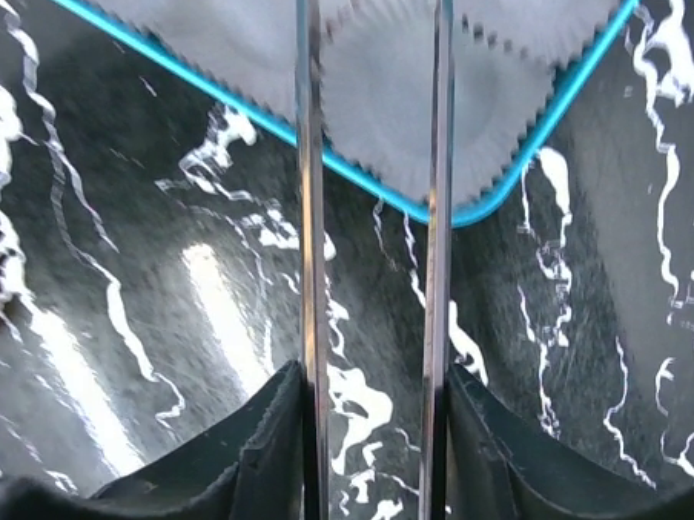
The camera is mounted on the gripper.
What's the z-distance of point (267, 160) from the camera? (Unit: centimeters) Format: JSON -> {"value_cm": 24.8}
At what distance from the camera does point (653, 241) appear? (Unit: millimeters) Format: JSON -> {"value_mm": 238}
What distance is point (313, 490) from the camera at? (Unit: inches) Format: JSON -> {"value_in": 4.9}
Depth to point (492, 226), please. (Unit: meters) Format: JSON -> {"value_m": 0.244}
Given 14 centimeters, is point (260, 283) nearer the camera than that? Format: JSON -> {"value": false}
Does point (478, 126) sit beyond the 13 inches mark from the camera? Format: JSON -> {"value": false}
